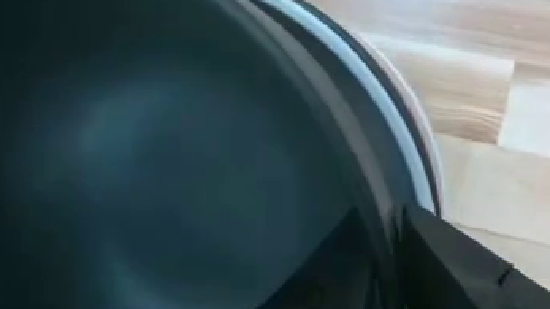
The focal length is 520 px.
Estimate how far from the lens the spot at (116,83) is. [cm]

16.0 centimetres from the camera.

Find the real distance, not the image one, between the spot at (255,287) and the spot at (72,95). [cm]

Roughly 8.1 centimetres in a straight line.

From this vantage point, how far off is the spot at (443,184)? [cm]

Roughly 26.0 centimetres from the viewpoint.

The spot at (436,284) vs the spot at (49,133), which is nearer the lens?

The spot at (436,284), I think.

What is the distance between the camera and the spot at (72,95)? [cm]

The depth is 16.3 centimetres.

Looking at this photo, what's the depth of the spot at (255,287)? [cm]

I'd estimate 16.1 centimetres.

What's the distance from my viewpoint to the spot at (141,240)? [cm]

The camera is 17.2 centimetres from the spot at (141,240).

